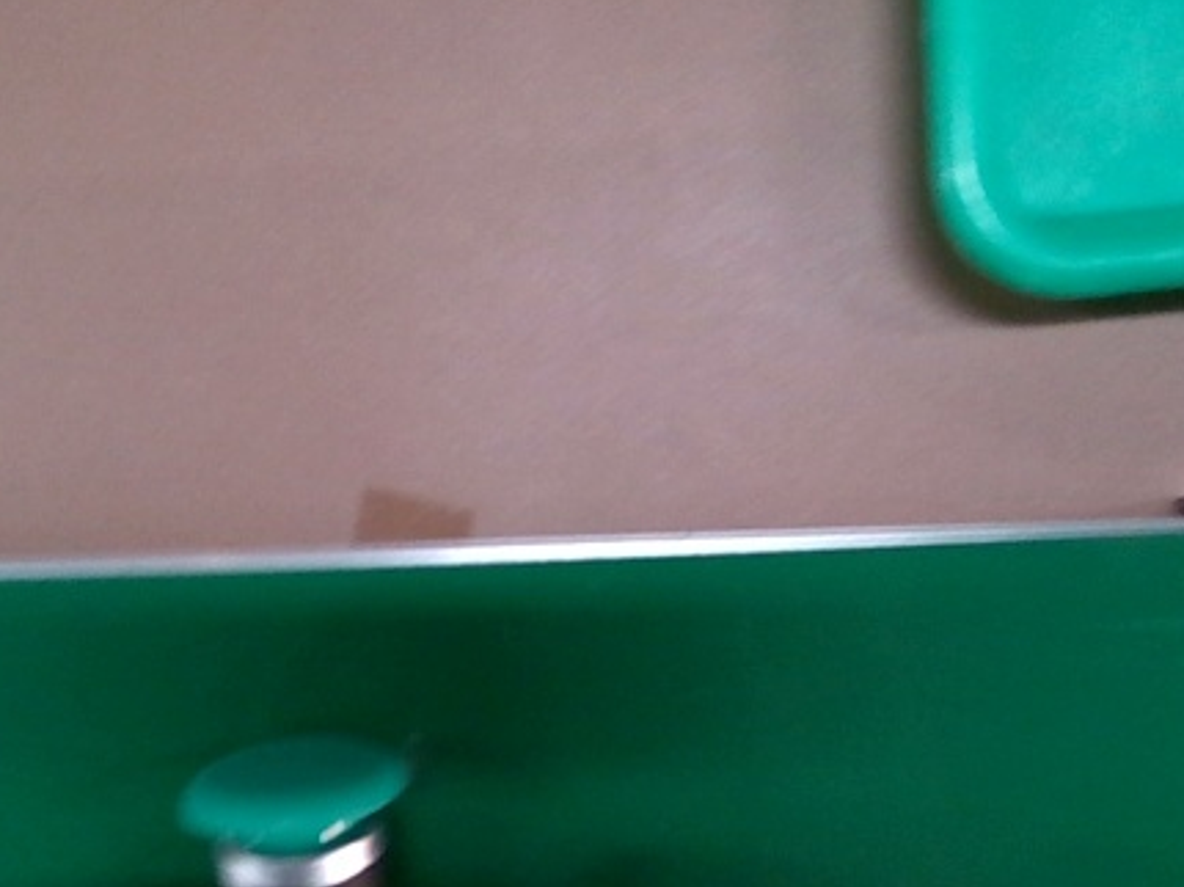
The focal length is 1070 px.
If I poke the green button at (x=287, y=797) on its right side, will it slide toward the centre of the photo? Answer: No.
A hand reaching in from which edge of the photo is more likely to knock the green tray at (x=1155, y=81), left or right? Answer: Right.
